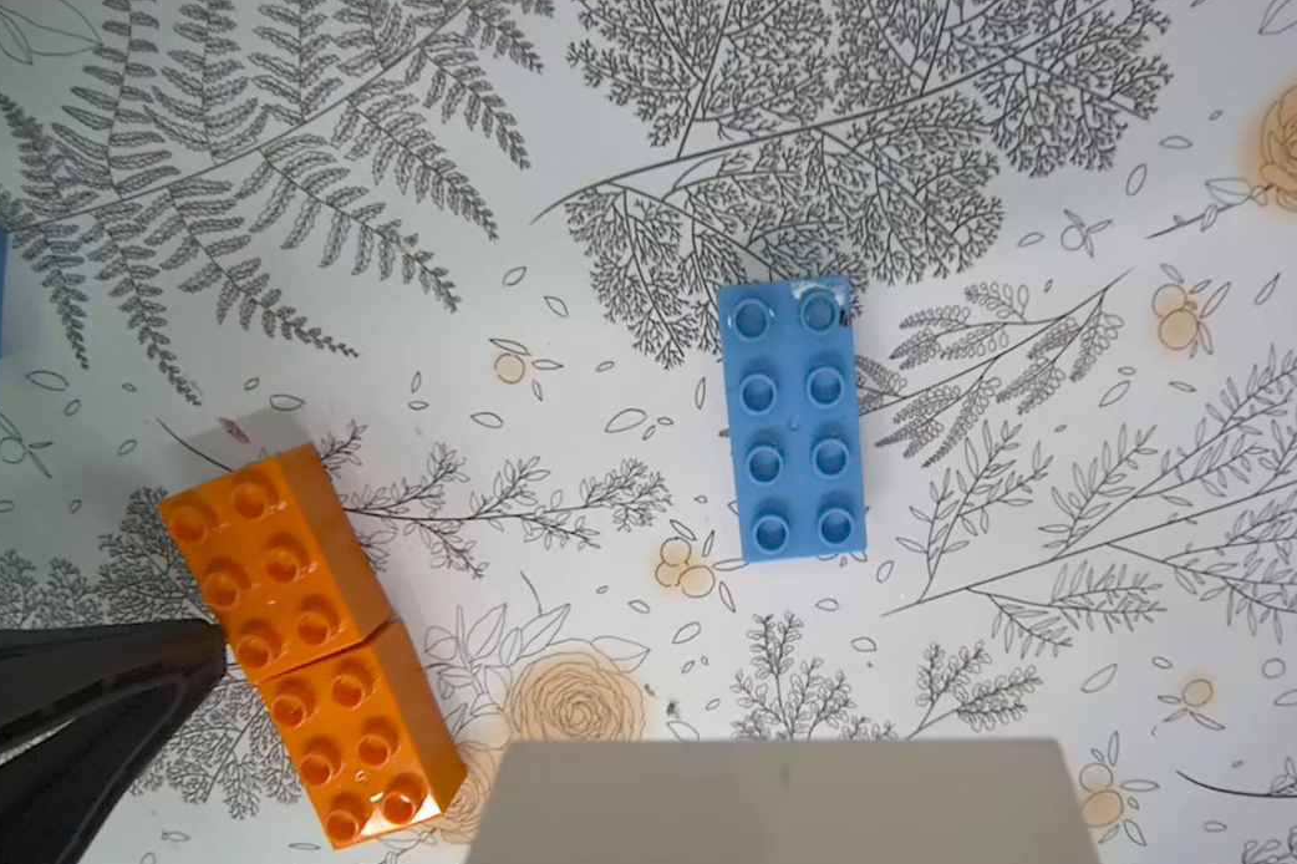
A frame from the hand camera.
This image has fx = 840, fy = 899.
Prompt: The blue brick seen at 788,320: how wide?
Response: 0.031 m

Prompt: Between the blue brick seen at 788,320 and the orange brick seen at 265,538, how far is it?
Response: 0.136 m

